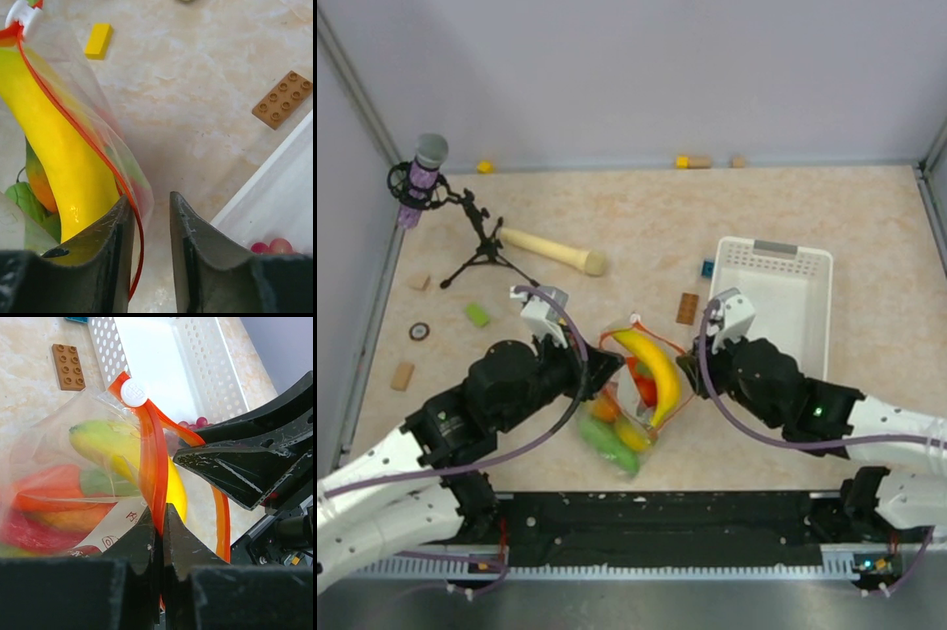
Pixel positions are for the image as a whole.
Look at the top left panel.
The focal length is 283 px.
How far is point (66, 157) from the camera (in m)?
0.141
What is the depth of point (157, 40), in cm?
37.1
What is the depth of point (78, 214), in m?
0.144
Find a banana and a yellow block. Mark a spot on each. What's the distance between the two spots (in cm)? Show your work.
Banana: at (52, 150), depth ~ 14.2 cm
Yellow block: at (98, 39), depth ~ 37.6 cm
Difference across the image ~ 15.8 cm
Depth difference = 37.6 - 14.2 = 23.4 cm
Distance = sqrt(difference across the image**2 + depth difference**2) = sqrt(15.8**2 + 23.4**2) = 28.2 cm
